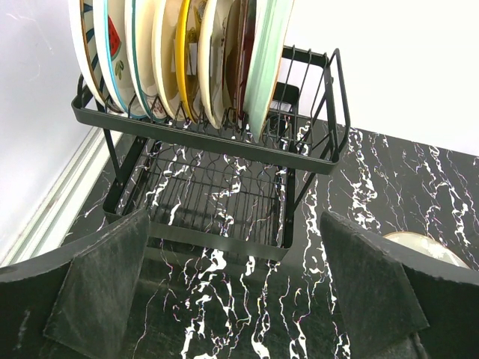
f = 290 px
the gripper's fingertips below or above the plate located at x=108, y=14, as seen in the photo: below
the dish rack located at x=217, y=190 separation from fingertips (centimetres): 39.8
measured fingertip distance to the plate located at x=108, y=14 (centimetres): 18.9
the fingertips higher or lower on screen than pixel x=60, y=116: lower
